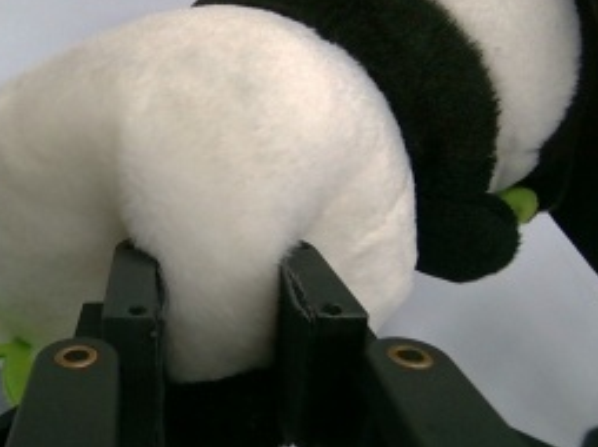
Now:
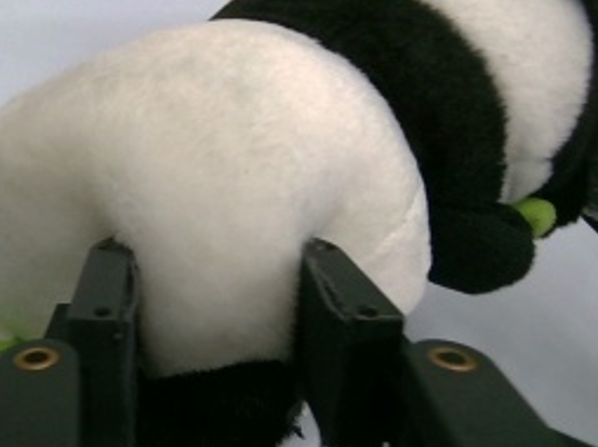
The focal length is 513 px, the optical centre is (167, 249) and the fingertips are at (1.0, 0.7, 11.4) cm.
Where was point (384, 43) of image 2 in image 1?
[382, 34]
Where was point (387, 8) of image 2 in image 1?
out of view
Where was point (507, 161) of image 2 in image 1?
[497, 153]
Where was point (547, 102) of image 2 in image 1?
[538, 94]
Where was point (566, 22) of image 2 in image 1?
[557, 13]
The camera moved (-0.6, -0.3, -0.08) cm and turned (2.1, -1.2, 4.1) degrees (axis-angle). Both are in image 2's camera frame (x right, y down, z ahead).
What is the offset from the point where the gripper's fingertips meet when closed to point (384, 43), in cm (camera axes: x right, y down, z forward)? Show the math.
In image 1: (382, 34)
Lens distortion: small
Without the rotation = (382, 34) rotated by (-2.1, 1.2, -4.1) degrees = (376, 39)
Shift in x = 376 - 384 = -8 px, too small to triangulate
Depth: about 14.3 cm
Right of the camera = (x - centre x) * depth / focal length = (384 - 167) * 14.3 / 513 = 6.0 cm
Down from the camera = (y - centre y) * depth / focal length = (43 - 249) * 14.3 / 513 = -5.7 cm
Offset = (right, down, depth) - fingertips = (6.0, -5.7, 14.3) - (1.0, 0.7, 11.4) = (5.0, -6.4, 2.9) cm
Would closing now pinch that exact spot? no
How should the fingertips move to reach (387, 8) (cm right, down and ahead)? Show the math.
In image 1: out of view, so can't triangulate
Depth: about 14.2 cm
Right of the camera = (x - centre x) * depth / focal length = (387 - 167) * 14.2 / 513 = 6.1 cm
Down from the camera = (y - centre y) * depth / focal length = (8 - 249) * 14.2 / 513 = -6.7 cm
Offset = (right, down, depth) - fingertips = (6.1, -6.7, 14.2) - (1.0, 0.7, 11.4) = (5.1, -7.4, 2.8) cm
Would closing now pinch that exact spot? no
